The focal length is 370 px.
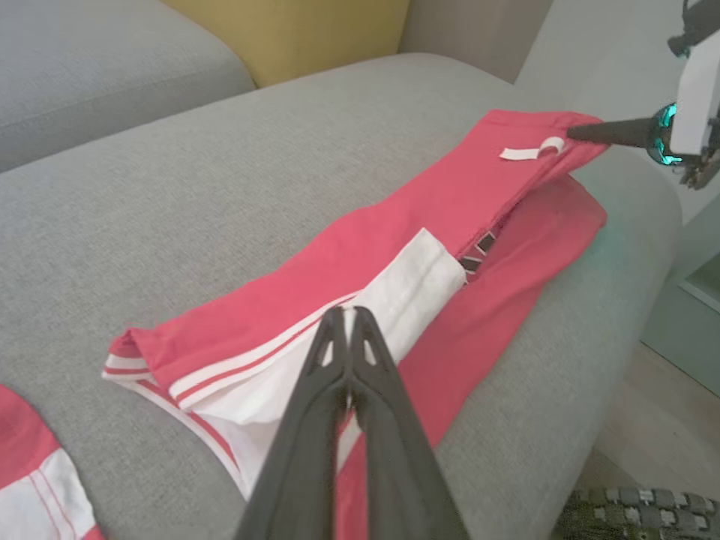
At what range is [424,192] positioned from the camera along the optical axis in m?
0.34

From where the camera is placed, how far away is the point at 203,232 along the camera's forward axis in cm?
27.3

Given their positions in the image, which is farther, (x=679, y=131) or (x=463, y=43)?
(x=463, y=43)

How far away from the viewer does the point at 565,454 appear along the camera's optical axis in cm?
25.2

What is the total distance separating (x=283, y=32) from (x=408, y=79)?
222mm

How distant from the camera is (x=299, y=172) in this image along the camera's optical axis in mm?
337

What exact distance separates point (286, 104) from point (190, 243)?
9.53 inches

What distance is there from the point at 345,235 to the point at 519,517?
21.6 centimetres

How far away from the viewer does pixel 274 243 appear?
27.8 cm

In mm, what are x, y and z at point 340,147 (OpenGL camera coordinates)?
(-20, 124, -376)

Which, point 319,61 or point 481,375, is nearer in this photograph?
point 481,375

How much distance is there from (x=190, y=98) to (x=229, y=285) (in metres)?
0.42

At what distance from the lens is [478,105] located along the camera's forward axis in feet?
1.69

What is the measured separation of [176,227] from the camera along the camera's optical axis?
27.2 cm

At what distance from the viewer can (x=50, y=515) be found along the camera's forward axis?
151mm

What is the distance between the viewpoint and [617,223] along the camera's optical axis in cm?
41.7

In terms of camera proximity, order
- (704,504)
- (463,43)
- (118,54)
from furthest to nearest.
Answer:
(463,43) > (118,54) > (704,504)

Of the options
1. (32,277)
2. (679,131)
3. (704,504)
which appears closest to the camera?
(32,277)

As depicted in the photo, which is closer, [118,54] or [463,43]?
[118,54]

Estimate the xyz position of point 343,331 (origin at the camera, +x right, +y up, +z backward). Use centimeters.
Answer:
(-0.4, -1.5, -9.0)

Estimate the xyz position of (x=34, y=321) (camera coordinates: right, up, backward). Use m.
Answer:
(-0.197, -0.031, -0.208)

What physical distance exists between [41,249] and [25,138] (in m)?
0.28

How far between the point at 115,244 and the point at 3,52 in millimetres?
417
